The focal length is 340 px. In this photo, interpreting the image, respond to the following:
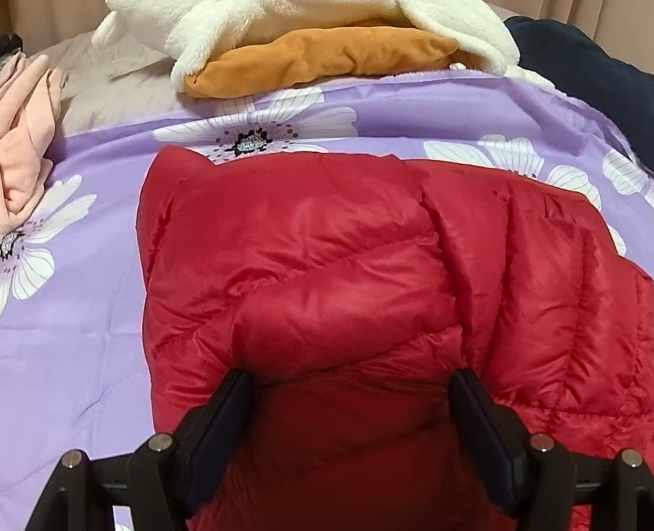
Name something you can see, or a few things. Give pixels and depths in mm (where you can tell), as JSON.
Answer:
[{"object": "purple flowered bedsheet", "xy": [52, 342]}, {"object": "navy garment", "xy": [600, 84], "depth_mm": 307}, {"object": "orange garment", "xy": [327, 59], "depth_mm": 310}]

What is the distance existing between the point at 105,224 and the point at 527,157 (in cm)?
47.6

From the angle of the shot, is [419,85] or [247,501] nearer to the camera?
[247,501]

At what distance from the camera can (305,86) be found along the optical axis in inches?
13.00

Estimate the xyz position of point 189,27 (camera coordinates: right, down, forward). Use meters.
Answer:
(-0.153, -0.258, 0.272)

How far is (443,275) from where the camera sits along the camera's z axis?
131mm

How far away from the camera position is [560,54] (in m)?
0.33

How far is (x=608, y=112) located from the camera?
0.31 m

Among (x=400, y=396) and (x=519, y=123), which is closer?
(x=400, y=396)

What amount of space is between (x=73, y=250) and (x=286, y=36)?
0.31 metres

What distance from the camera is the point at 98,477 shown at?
64 millimetres

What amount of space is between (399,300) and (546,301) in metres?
0.07

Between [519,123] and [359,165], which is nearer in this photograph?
[359,165]

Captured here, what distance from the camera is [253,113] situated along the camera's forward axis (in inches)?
13.14

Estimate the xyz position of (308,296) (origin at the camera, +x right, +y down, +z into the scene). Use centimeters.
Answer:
(-0.7, 1.1, 12.2)

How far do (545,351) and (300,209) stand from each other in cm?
12.2

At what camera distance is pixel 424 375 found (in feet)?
0.40

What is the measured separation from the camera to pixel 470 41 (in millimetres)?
305
